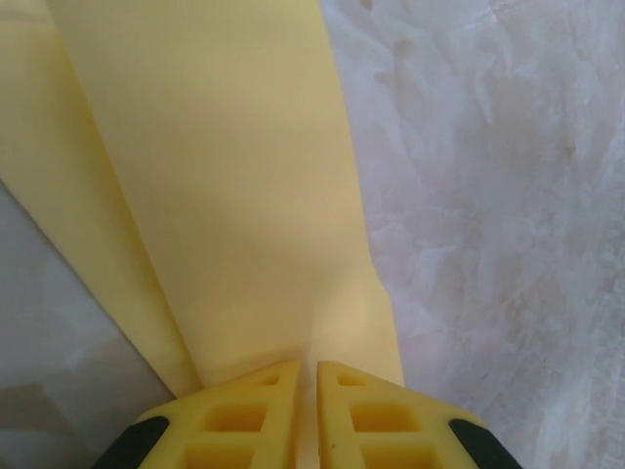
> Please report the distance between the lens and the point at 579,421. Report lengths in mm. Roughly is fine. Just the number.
234
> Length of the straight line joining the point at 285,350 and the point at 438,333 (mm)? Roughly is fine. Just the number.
65
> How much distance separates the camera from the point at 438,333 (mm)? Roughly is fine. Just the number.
132
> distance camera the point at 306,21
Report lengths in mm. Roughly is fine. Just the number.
87
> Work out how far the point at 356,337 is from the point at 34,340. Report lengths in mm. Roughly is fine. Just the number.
74
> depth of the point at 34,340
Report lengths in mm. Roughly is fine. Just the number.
62
